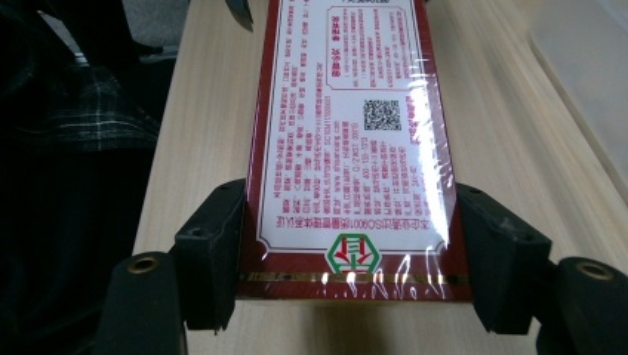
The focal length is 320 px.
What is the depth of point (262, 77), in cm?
9.2
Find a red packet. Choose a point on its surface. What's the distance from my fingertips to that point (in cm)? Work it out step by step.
Where the fingertips would meet: at (339, 196), depth ≈ 11.2 cm
Red packet: at (351, 235), depth ≈ 7.5 cm
Forward = object depth - fingertip depth = 7.5 - 11.2 = -3.7 cm
Right of the fingertips ≈ 0.0 cm
Down from the fingertips ≈ 0.7 cm
Straight-line distance = √(forward² + right² + down²) = √((-3.7)² + 0.0² + 0.7²) = 3.8 cm
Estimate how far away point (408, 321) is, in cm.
12.9
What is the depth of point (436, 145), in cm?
8.4
